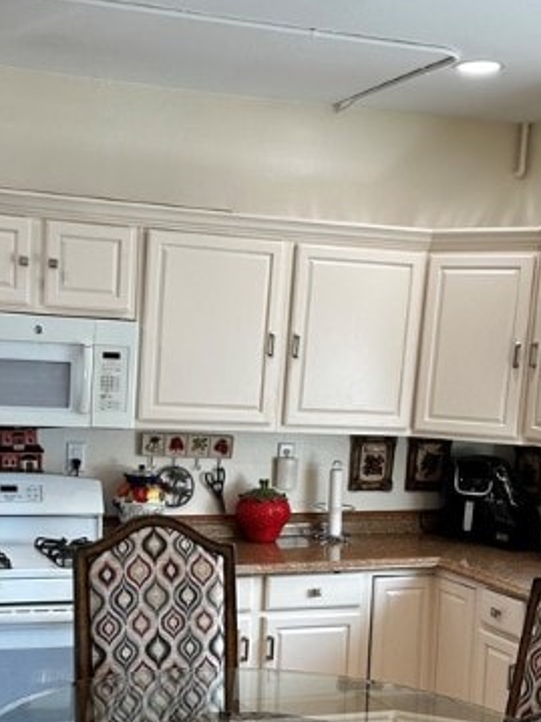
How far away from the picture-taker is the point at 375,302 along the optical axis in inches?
163

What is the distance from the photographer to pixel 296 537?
4.24 meters

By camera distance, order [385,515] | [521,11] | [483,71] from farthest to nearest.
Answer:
[385,515]
[483,71]
[521,11]

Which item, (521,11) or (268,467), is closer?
(521,11)

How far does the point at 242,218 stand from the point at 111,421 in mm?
847

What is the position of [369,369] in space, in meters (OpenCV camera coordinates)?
(0.36, 0.04, 4.14)

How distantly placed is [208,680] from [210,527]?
132cm

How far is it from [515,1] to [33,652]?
2331 mm

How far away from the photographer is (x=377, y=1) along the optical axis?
3.03 metres

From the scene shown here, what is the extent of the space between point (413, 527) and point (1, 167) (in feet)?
7.17

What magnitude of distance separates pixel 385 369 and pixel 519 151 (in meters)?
1.09

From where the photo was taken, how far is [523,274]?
13.2ft

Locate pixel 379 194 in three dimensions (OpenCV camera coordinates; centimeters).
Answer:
(42, -64, 443)

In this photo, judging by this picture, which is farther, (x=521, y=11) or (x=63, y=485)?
(x=63, y=485)

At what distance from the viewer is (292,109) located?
4.27m

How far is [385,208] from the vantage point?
4445 millimetres

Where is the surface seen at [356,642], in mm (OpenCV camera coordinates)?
(317, 1024, 3904)

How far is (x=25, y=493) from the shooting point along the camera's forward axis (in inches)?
148

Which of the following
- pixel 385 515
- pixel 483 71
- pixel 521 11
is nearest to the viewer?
pixel 521 11

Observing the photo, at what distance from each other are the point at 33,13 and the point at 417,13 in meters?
1.09

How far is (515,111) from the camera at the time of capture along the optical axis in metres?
4.34

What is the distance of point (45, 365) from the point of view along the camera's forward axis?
3626 mm

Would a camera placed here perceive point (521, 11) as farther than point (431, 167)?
No
